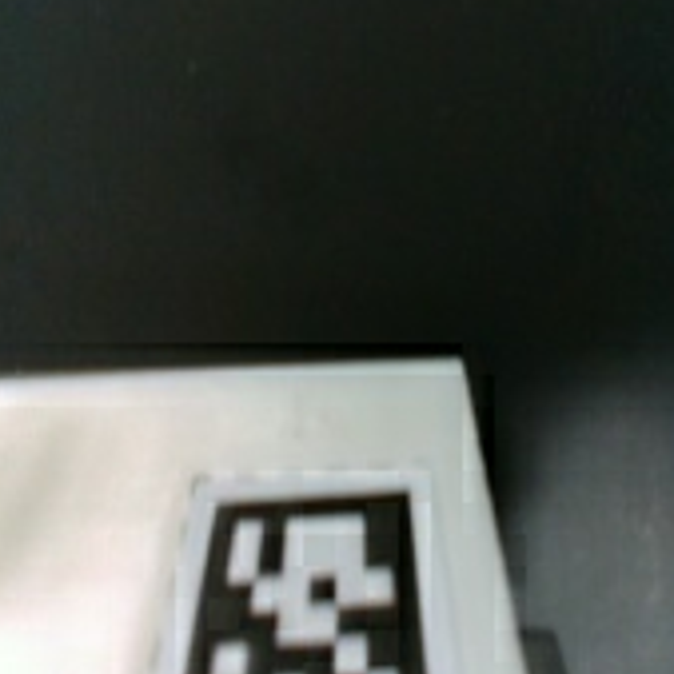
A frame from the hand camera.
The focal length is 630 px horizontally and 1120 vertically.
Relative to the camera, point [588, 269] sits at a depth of 83 mm.
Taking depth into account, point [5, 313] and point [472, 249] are 70 mm apart.
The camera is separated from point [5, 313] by 99 mm.
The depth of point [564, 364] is 86 mm.
